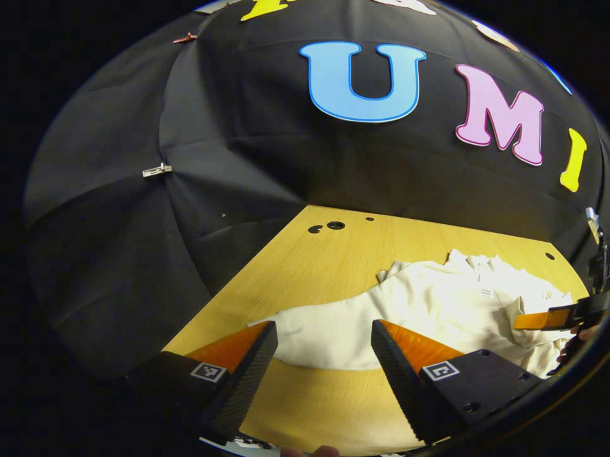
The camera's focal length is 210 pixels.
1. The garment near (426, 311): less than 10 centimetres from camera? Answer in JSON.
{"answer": false}
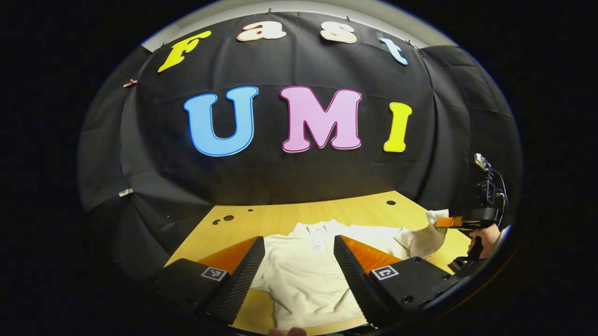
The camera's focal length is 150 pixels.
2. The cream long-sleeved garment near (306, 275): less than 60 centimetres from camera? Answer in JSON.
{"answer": true}
